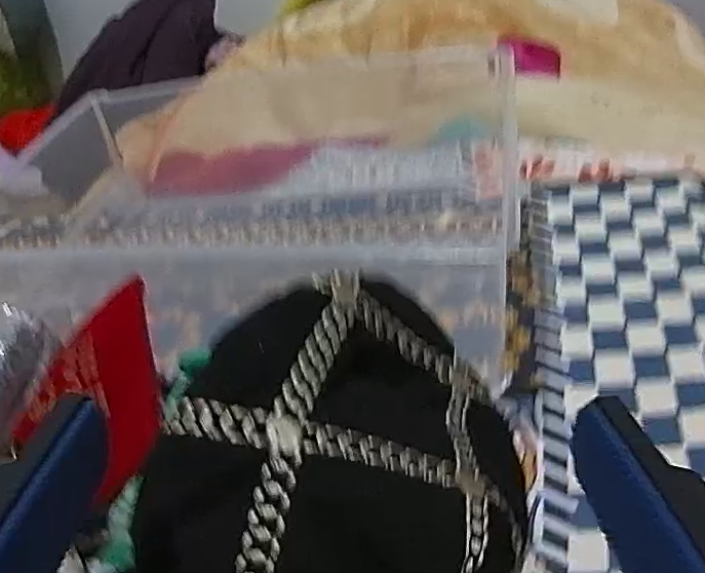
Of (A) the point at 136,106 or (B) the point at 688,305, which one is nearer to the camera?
(B) the point at 688,305

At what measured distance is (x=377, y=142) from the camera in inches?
13.50

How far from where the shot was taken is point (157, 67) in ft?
2.955

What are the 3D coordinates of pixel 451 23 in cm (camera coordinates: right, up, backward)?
(13.0, 34.0, -76.9)

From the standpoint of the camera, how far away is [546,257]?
28.7 centimetres

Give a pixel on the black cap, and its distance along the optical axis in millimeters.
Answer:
[346, 483], 137 millimeters

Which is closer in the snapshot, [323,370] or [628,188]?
[323,370]

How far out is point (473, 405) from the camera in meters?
0.188

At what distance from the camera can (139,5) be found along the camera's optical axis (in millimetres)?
1002

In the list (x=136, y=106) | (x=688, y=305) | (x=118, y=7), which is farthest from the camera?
(x=118, y=7)

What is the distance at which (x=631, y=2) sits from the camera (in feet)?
2.497

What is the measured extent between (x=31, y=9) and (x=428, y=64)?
167.7 cm

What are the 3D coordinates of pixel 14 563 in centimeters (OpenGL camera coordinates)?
(-4.4, -3.7, -6.9)

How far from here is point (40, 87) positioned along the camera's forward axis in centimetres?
170.1

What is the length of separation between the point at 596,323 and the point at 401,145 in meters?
0.150

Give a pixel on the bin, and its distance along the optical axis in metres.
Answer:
(233,257), 0.206 metres

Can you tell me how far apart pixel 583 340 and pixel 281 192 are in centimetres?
20.2

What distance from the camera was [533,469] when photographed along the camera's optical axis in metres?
0.205

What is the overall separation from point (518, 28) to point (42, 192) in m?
0.643
